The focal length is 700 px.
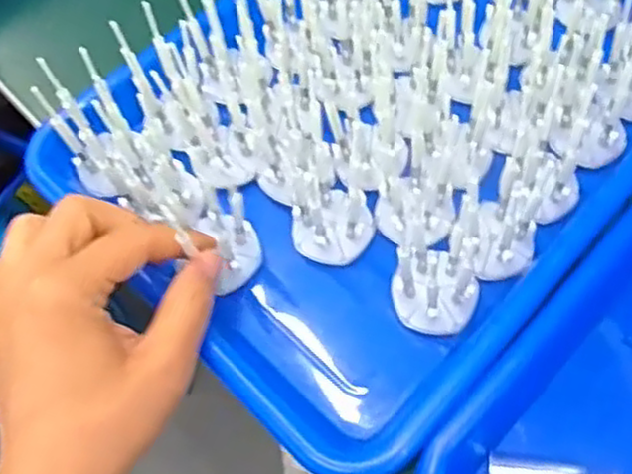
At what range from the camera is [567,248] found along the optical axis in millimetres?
304

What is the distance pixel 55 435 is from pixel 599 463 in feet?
0.70

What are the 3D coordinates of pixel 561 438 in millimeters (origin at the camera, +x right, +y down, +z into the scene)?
(105, 85, 296)

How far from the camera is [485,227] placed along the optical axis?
32.8cm

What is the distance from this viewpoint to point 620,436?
0.984 feet

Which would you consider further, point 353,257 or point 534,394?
point 353,257

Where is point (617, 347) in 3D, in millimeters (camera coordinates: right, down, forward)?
(137, 50, 308)

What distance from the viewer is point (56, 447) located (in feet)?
0.86

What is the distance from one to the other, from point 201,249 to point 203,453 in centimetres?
78.5

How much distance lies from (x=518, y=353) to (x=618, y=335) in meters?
0.06

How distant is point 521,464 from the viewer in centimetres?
29.0

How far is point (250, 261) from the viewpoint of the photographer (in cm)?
33.7

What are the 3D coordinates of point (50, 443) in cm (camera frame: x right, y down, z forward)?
(-9.0, 7.0, 26.3)

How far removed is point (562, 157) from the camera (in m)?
0.34

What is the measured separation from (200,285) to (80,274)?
4.7cm

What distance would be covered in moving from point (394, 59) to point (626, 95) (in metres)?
0.13

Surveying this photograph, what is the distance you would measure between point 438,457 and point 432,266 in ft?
0.28

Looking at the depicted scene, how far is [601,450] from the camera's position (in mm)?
297

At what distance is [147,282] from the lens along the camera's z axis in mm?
329
